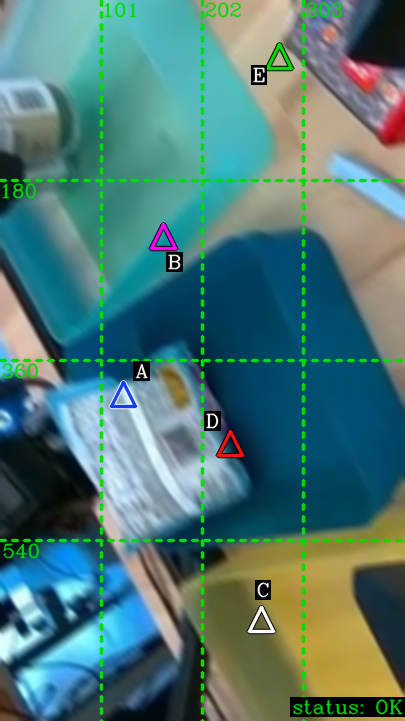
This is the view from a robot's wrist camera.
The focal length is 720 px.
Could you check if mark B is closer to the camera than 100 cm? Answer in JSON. {"answer": true}
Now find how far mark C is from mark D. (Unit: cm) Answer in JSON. {"answer_cm": 17}
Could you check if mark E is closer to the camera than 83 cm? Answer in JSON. {"answer": true}
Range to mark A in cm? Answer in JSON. {"answer_cm": 55}
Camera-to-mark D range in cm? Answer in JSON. {"answer_cm": 57}
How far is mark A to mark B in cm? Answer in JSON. {"answer_cm": 13}
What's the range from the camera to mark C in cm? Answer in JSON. {"answer_cm": 62}
